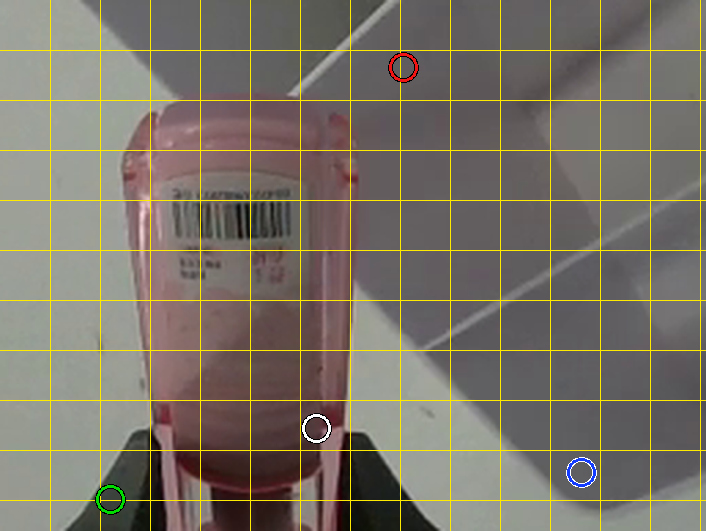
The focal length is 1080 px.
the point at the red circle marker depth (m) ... 0.21
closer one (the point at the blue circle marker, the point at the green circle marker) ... point at the green circle marker
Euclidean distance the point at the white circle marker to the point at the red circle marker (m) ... 0.10
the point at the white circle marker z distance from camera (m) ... 0.13
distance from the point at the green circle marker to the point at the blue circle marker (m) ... 0.14
